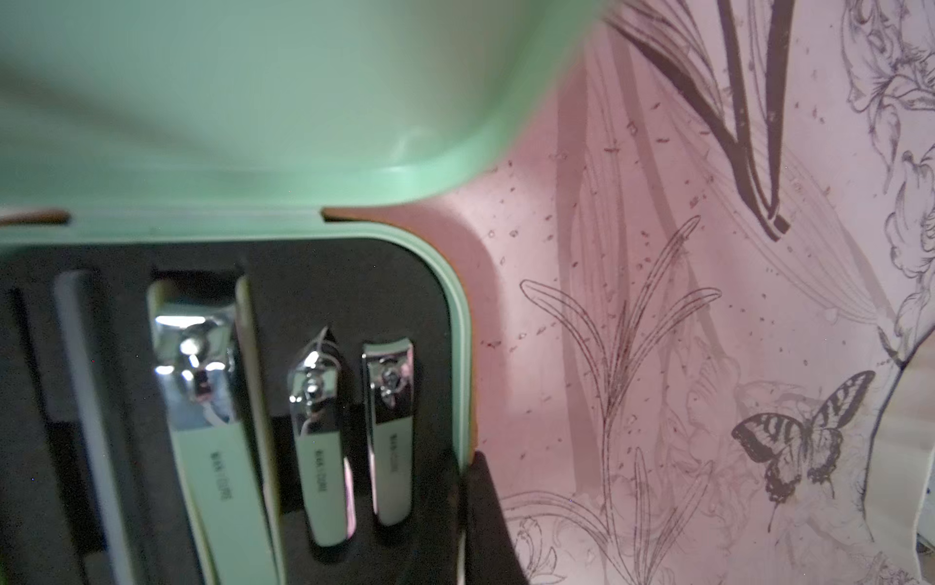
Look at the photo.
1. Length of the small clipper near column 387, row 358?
5.1cm
